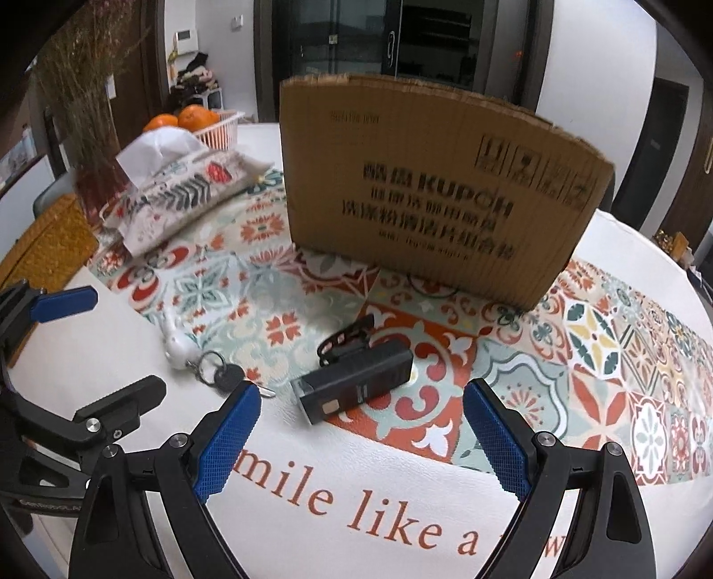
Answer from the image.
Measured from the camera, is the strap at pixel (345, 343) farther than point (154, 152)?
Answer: nope
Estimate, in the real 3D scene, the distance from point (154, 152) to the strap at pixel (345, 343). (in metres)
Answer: Best guess: 0.312 metres.
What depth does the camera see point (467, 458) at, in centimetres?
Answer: Approximately 13.9 centimetres.
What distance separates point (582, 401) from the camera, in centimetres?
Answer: Depth: 15.8 centimetres.
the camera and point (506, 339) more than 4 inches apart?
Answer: yep
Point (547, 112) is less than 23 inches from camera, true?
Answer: nope
